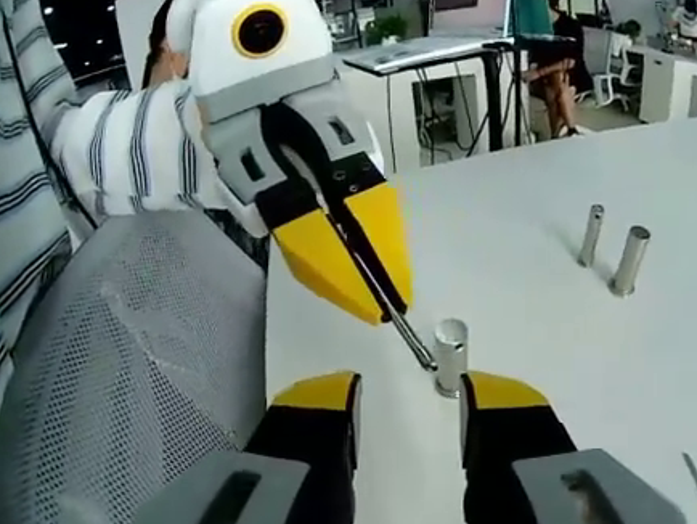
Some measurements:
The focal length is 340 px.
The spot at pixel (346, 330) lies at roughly 289 mm from the camera.
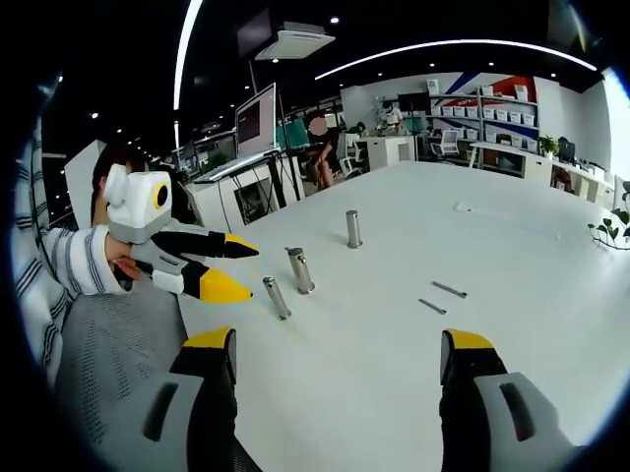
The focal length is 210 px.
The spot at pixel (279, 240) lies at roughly 442 mm from the camera.
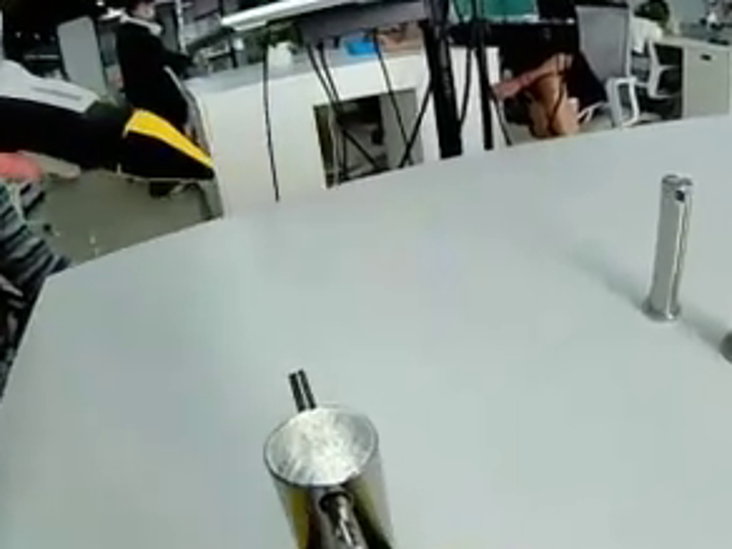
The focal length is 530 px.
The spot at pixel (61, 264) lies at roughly 702 mm from the camera.
